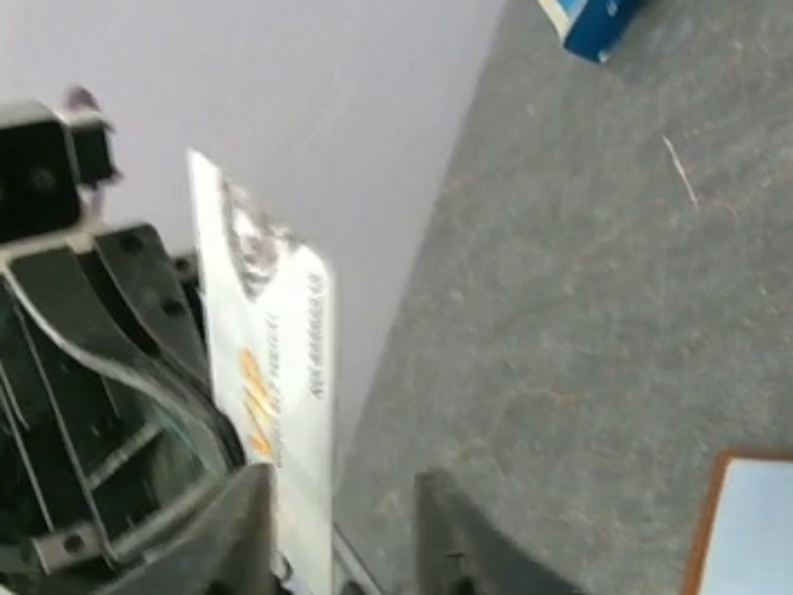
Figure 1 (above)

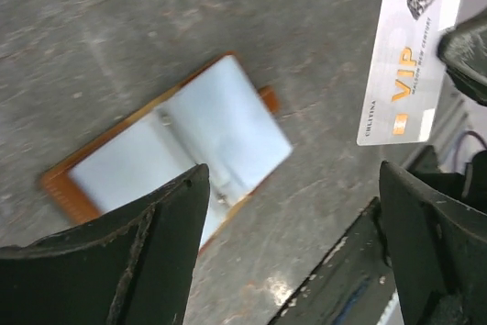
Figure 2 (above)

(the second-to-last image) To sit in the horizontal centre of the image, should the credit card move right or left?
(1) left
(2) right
2

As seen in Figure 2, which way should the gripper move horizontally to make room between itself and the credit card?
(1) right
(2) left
2

